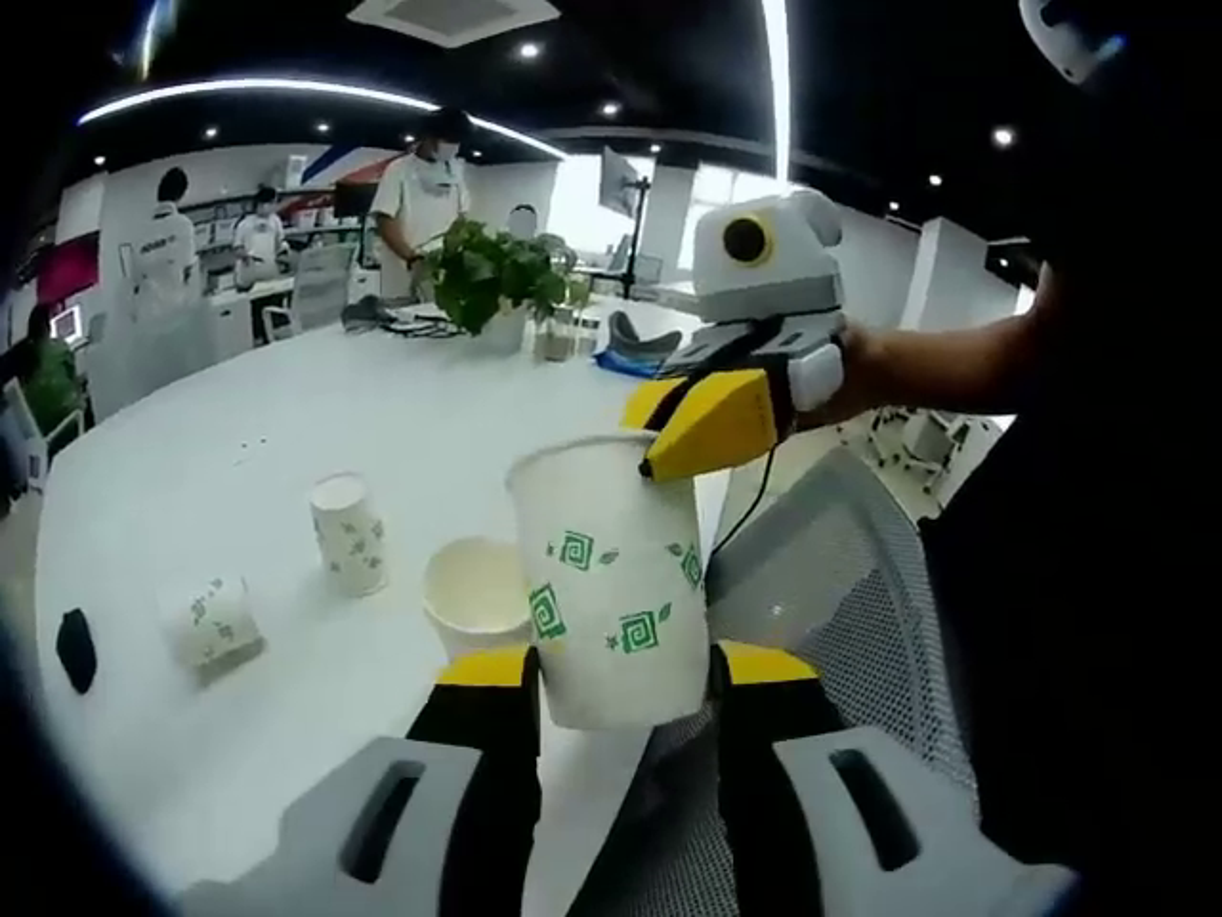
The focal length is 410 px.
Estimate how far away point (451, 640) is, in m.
0.177
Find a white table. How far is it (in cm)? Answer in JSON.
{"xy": [382, 411], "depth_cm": 55.1}
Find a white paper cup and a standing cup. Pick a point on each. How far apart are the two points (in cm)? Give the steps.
White paper cup: pixel (608, 583), depth: about 10.4 cm
Standing cup: pixel (350, 532), depth: about 25.1 cm
Gap in the image plane: about 20.1 cm
Depth gap = 25.1 - 10.4 = 14.7 cm
Total distance = sqrt(gap in the image plane^2 + depth gap^2) = sqrt(20.1^2 + 14.7^2) = 24.9 cm
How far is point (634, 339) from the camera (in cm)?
91.0
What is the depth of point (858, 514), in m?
0.266
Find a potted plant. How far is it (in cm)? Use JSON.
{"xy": [501, 277], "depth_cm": 74.2}
